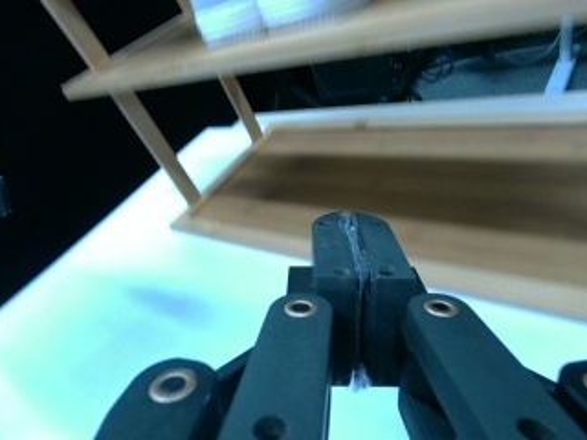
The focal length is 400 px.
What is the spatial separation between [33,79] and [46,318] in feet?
2.941

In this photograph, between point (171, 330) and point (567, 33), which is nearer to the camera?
point (171, 330)

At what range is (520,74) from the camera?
163.3 centimetres

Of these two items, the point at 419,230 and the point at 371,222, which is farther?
the point at 419,230

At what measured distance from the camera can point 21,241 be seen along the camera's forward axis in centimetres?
112.1

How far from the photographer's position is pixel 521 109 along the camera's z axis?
1.305 feet

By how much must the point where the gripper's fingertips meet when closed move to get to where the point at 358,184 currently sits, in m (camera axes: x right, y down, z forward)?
(0.054, -0.043, 0.299)

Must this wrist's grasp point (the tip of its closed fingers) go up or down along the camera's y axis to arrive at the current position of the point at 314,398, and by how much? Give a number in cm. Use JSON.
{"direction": "down", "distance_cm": 1.7}

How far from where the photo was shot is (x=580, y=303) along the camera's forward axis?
231 mm

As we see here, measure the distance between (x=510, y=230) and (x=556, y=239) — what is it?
0.101 ft

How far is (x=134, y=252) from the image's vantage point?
48.6 cm

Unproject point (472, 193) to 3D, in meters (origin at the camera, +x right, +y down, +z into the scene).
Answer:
(0.155, -0.023, 0.337)

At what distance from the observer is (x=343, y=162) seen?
0.452m

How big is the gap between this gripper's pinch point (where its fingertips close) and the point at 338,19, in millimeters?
152

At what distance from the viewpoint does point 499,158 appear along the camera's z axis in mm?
356

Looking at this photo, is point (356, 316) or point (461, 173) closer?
point (356, 316)

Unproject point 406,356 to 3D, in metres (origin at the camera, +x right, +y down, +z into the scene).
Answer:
(0.022, 0.027, 0.077)

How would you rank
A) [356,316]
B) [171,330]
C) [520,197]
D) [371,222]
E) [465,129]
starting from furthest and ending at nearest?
[465,129] → [171,330] → [520,197] → [371,222] → [356,316]

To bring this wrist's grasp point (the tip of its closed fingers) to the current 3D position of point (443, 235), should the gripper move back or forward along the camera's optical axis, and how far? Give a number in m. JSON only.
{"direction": "forward", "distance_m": 0.203}

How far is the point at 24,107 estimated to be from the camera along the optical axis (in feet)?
3.555

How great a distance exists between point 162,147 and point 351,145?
0.217m

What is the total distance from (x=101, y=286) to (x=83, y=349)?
0.279ft

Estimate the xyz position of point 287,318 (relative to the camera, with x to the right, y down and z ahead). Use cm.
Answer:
(-0.1, 1.7, 7.0)

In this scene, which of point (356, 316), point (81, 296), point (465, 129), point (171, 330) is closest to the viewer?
point (356, 316)

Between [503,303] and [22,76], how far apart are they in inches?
48.99

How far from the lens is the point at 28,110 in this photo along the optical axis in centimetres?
108.9

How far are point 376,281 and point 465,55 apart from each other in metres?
2.203
